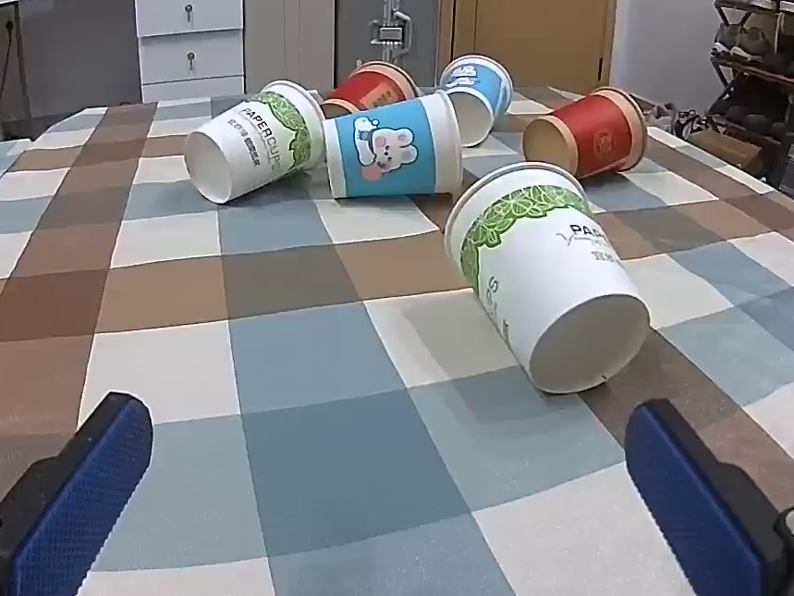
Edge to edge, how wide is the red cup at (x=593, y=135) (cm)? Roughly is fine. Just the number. 7
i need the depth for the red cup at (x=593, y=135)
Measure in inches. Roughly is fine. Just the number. 18
